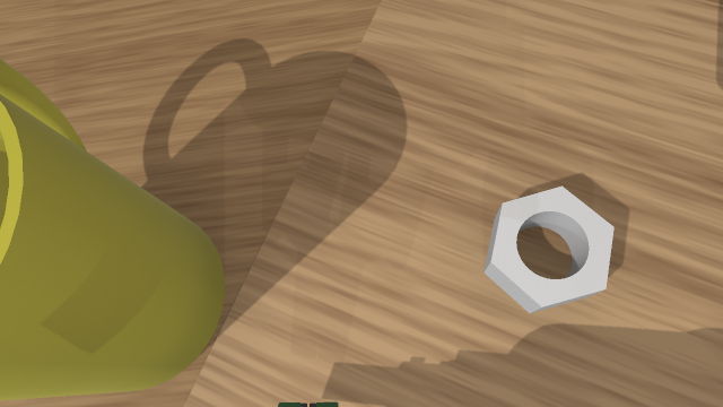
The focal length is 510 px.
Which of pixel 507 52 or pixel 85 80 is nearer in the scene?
pixel 507 52

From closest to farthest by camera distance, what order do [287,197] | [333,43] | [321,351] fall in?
[321,351]
[287,197]
[333,43]

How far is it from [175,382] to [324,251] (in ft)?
0.251

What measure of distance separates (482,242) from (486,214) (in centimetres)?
1.2

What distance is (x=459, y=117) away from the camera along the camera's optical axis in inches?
8.62

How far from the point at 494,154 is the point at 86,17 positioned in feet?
0.698

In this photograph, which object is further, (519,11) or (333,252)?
(519,11)

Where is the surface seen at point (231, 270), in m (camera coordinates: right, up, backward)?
(-0.053, -0.028, -0.210)

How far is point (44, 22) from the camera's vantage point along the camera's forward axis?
0.261 m

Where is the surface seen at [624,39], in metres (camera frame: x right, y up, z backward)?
(0.114, 0.071, -0.222)

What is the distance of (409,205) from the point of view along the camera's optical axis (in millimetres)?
209

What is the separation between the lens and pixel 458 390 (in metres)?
0.185

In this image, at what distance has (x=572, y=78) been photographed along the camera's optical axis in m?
0.219

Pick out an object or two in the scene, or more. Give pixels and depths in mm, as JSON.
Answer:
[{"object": "nut", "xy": [571, 227], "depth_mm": 186}, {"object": "mug", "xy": [90, 265], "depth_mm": 122}]

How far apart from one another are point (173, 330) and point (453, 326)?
0.100 m

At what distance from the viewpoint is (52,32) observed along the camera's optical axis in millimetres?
258

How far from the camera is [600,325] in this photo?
7.38 inches

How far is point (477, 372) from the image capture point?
18.7 centimetres
